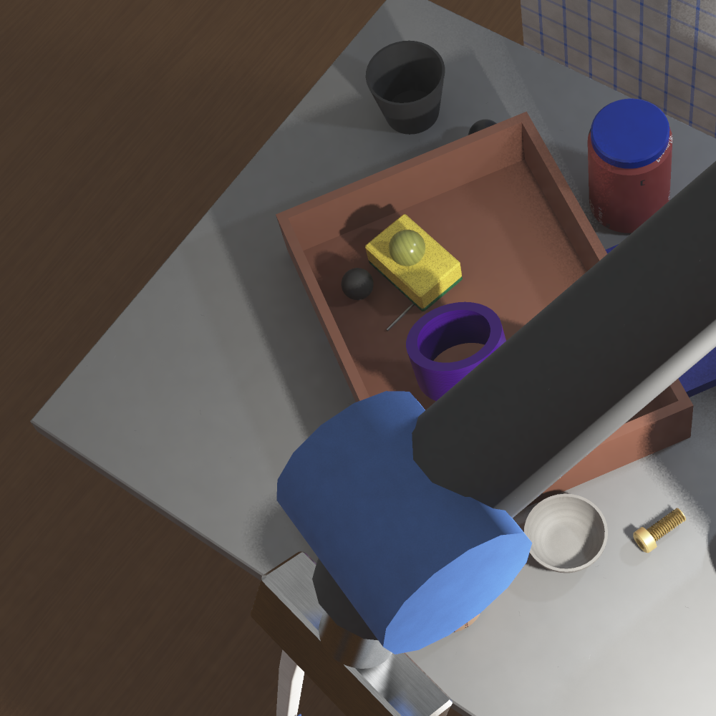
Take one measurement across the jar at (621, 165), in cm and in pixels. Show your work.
Actual size ≈ 8.6 cm
Opposite edges: (588, 165), (671, 165)
Apparent size = 671 - 588 = 83 px
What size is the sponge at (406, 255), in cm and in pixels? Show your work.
Actual size ≈ 9.8 cm
Opposite edges: (381, 232), (446, 292)
Apparent size = sqrt((446 - 381)^2 + (292 - 232)^2) = 88 px
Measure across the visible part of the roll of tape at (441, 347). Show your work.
Actual size ≈ 10.3 cm
Opposite edges: (414, 372), (488, 308)
Apparent size = sqrt((488 - 414)^2 + (372 - 308)^2) = 98 px
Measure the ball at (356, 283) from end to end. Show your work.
Actual size ≈ 3.4 cm
Opposite edges: (341, 283), (373, 283)
Apparent size = 373 - 341 = 32 px
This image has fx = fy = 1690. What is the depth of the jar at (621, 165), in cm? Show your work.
Distance from the camera = focal length * actual size / apparent size = 1690 * 8.6 / 83 = 175.1 cm
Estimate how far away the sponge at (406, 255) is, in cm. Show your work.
Distance from the camera = focal length * actual size / apparent size = 1690 * 9.8 / 88 = 188.2 cm
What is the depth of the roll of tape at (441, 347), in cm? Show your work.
Distance from the camera = focal length * actual size / apparent size = 1690 * 10.3 / 98 = 177.6 cm
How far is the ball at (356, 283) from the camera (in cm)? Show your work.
Distance from the camera = focal length * actual size / apparent size = 1690 * 3.4 / 32 = 179.6 cm
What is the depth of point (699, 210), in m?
0.976
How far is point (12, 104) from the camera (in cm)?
291.8
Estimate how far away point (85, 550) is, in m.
2.505
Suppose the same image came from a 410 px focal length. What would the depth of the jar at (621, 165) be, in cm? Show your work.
Distance from the camera = focal length * actual size / apparent size = 410 * 8.6 / 83 = 42.5 cm
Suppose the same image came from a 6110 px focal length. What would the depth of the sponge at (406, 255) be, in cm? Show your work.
Distance from the camera = focal length * actual size / apparent size = 6110 * 9.8 / 88 = 680.4 cm
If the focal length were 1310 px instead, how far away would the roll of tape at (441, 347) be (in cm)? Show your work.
Distance from the camera = focal length * actual size / apparent size = 1310 * 10.3 / 98 = 137.7 cm
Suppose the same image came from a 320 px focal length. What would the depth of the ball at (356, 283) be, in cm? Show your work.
Distance from the camera = focal length * actual size / apparent size = 320 * 3.4 / 32 = 34.0 cm
